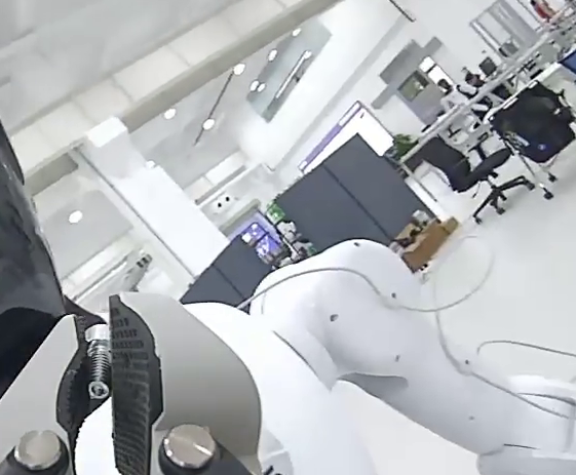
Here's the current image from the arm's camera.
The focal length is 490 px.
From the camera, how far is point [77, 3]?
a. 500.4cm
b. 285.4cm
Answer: a. 500.4cm
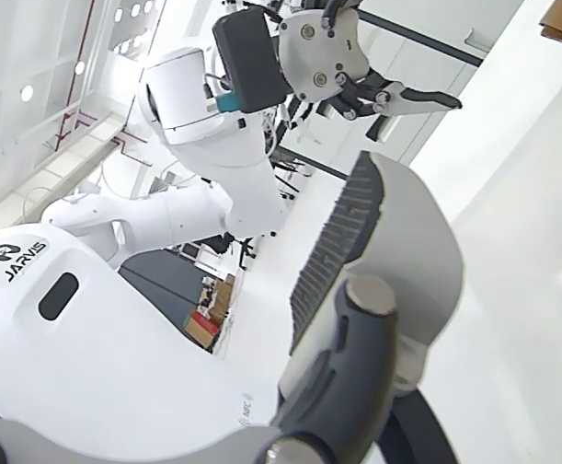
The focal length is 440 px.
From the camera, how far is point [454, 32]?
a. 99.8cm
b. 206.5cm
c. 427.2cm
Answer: a. 99.8cm
